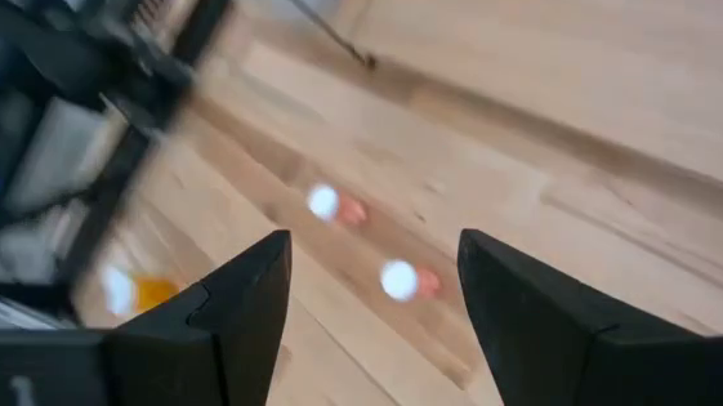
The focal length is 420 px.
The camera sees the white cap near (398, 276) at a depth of 30 centimeters.
